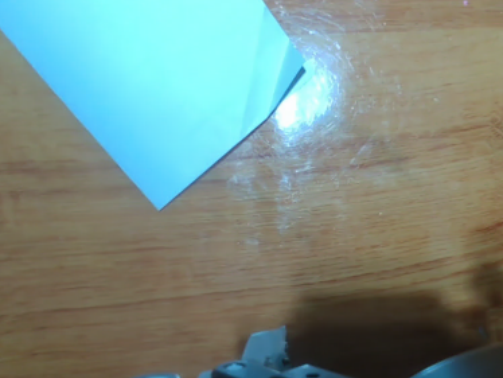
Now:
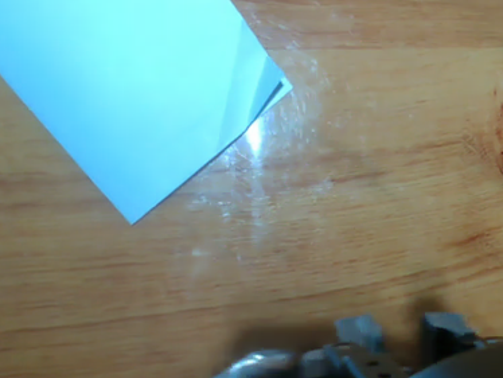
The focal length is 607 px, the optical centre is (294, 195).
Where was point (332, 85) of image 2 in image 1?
[355, 70]
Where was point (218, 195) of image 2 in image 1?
[241, 182]
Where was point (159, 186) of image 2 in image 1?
[184, 173]
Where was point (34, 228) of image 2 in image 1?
[67, 213]
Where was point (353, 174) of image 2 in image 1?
[376, 159]
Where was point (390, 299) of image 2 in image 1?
[413, 284]
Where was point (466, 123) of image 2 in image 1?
[493, 106]
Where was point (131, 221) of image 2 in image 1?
[158, 207]
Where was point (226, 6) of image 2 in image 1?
out of view
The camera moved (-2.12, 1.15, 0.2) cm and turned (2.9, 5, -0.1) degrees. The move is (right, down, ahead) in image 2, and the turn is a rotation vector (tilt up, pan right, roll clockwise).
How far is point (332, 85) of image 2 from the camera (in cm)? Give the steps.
Match in image 1: (355, 70)
Lens distortion: small
Corrected for the turn = (355, 70) rotated by (-2.9, -5, 0.1) degrees = (302, 102)
Disparity in x = 302 - 332 = -30 px
Pixels from centre = 302 - 294 = 8 px
Depth = (focal length × move right - pixels from centre × move ahead) / disparity = (607 × (-2.12) - 8 × 0.2) / (-30) = (-1286.84 - 1.6) / (-30) = -1288.44 / (-30) = 42.9 cm
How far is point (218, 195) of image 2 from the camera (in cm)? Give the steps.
Match in image 1: (241, 182)
Lens distortion: small
Corrected for the turn = (241, 182) rotated by (-2.9, -5, 0.1) degrees = (187, 213)
Disparity in x = 187 - 218 = -31 px
Pixels from centre = 187 - 294 = -107 px
Depth = (focal length × move right - pixels from centre × move ahead) / disparity = (607 × (-2.12) - (-107) × 0.2) / (-31) = (-1286.84 - (-21.4)) / (-31) = -1265.44 / (-31) = 40.8 cm
